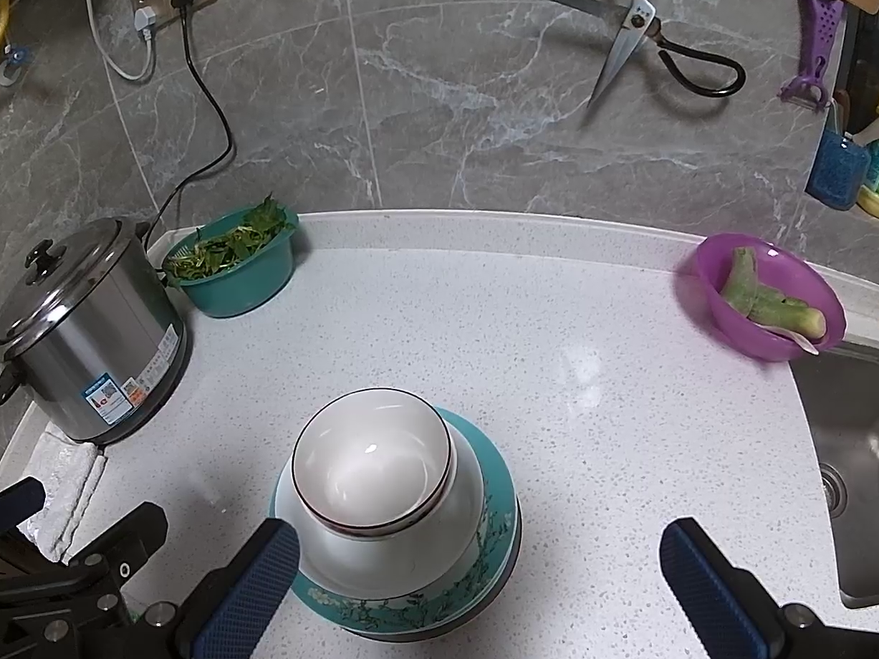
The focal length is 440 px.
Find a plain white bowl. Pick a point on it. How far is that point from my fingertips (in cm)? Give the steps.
Where the fingertips would meet: at (478, 516), depth: about 12.9 cm
Plain white bowl: at (375, 456), depth: about 33.2 cm
Ahead = object depth - fingertip depth = 33.2 - 12.9 = 20.3 cm
Right of the fingertips: about -7.8 cm
Down from the fingertips: about 1.1 cm
Distance = sqrt(ahead^2 + right^2 + down^2) = sqrt(20.3^2 + (-7.8)^2 + 1.1^2) = 21.8 cm
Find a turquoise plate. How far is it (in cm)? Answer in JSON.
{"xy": [414, 614], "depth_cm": 28.7}
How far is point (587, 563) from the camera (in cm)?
34.6
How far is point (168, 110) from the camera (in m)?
0.462
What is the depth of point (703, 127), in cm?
41.4
